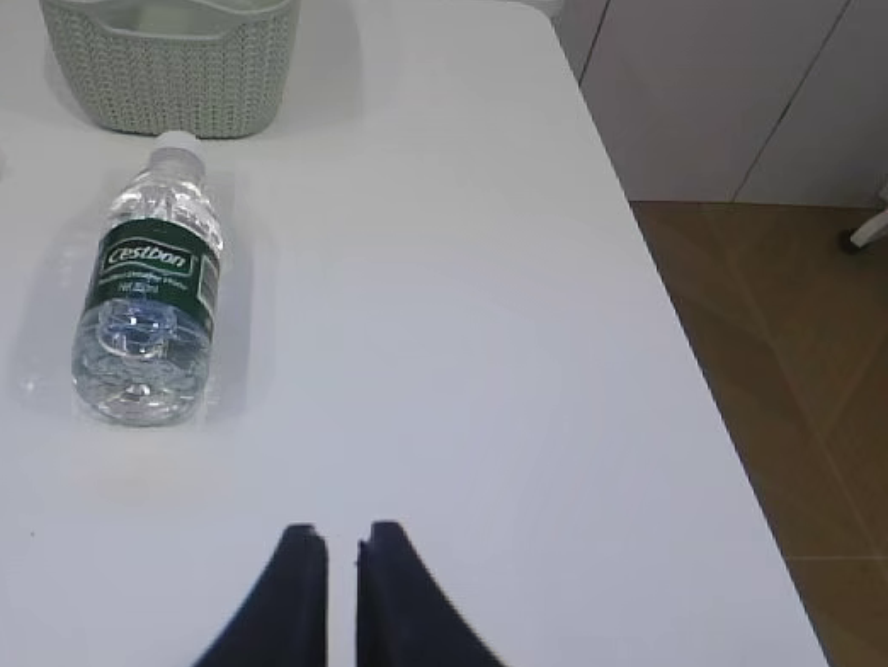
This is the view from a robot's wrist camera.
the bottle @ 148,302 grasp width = 58 millimetres
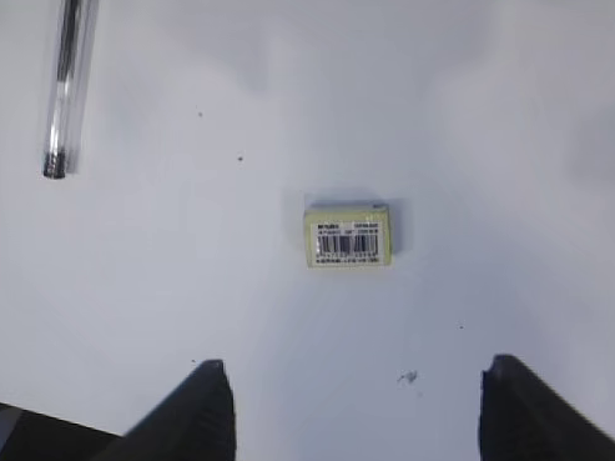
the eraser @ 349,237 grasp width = 33 millimetres
